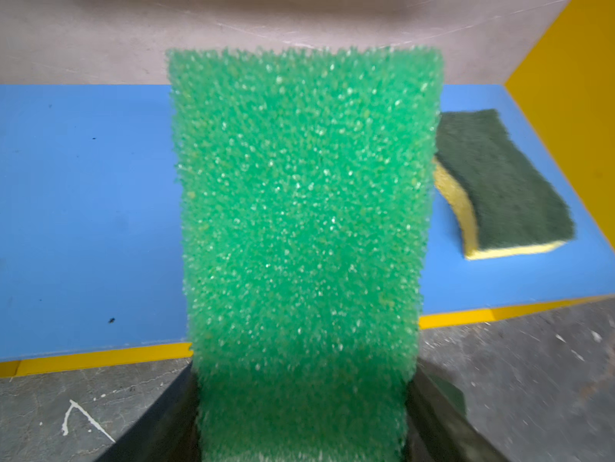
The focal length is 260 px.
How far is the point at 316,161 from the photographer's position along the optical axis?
0.192 feet

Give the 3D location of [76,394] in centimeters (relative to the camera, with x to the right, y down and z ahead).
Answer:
(-22.0, 14.4, 24.5)

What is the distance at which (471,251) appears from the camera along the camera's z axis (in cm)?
18.0

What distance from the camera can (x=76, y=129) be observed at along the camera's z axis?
0.194 meters

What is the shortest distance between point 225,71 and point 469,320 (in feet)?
1.120

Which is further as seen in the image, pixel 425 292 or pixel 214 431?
pixel 425 292

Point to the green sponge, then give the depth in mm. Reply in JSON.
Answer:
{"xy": [300, 225], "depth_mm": 61}

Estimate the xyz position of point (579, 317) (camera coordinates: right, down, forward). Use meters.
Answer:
(0.331, 0.098, 0.328)

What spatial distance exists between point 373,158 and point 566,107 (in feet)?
0.890

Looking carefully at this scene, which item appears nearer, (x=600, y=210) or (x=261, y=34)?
(x=600, y=210)

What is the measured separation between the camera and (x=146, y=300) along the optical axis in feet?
0.491

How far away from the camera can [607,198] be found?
201mm

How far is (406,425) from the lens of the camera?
0.082 meters

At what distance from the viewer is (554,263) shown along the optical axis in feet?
0.626

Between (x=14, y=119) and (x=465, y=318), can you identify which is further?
(x=465, y=318)

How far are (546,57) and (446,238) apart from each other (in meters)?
0.191

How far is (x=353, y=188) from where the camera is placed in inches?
2.37

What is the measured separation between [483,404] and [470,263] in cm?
18.6
